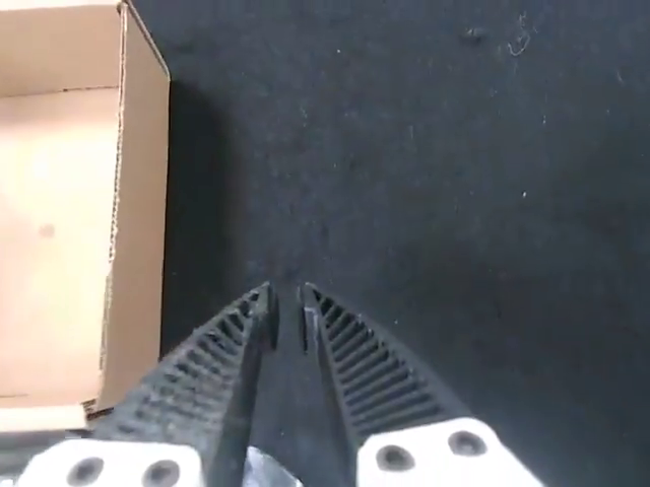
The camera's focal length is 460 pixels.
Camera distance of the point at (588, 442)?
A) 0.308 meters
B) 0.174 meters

B) 0.174 meters

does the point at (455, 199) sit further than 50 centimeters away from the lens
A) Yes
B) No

B) No

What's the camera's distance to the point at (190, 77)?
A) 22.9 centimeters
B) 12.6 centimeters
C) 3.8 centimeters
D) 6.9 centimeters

A) 22.9 centimeters

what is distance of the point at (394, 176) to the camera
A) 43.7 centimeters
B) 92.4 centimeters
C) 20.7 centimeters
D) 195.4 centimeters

C) 20.7 centimeters

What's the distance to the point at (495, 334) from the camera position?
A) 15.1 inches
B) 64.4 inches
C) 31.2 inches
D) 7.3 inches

D) 7.3 inches

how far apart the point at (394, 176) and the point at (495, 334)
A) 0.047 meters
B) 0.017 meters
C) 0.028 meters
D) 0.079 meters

D) 0.079 meters

